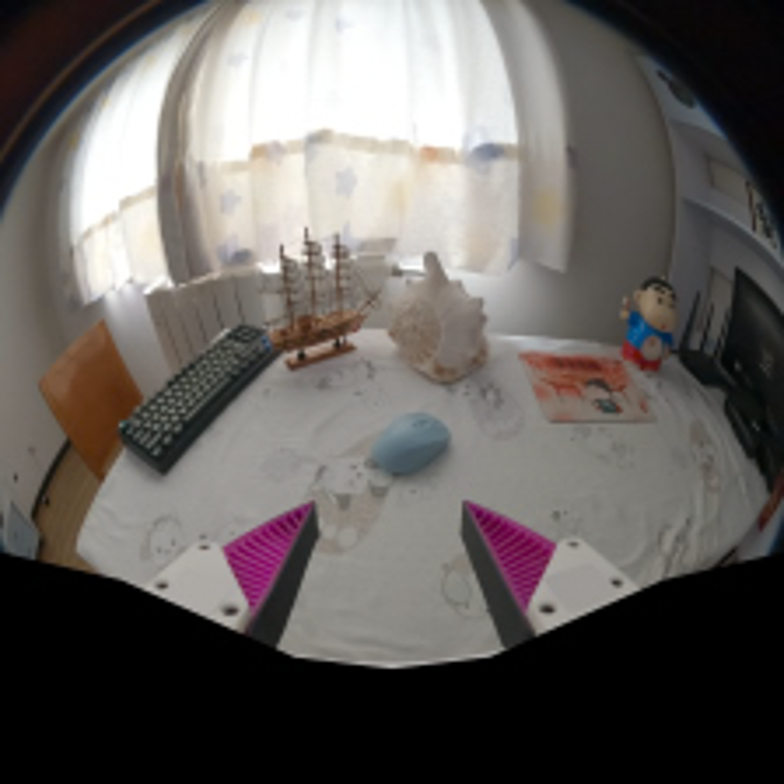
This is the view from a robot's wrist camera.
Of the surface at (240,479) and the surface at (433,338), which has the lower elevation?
surface at (240,479)

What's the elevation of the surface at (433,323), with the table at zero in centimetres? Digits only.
8.5

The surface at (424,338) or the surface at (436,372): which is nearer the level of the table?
surface at (436,372)

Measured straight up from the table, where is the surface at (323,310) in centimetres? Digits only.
9.0

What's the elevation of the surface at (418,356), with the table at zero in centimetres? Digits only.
2.2

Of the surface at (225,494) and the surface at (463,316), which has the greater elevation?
surface at (463,316)

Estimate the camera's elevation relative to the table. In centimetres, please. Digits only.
28.6

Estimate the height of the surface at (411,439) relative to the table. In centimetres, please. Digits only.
3.3

